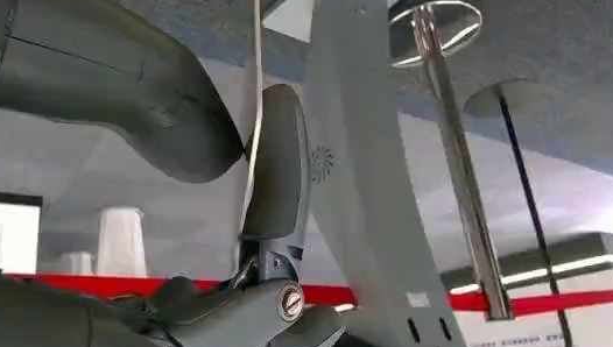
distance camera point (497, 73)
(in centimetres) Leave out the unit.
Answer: 203.6
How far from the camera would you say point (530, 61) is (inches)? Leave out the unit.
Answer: 77.9
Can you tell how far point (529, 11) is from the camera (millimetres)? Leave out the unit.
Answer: 1690
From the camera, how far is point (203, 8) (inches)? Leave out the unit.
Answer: 54.4
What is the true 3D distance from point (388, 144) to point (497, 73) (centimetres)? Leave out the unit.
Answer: 101.9
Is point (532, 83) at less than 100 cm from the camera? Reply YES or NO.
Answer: NO
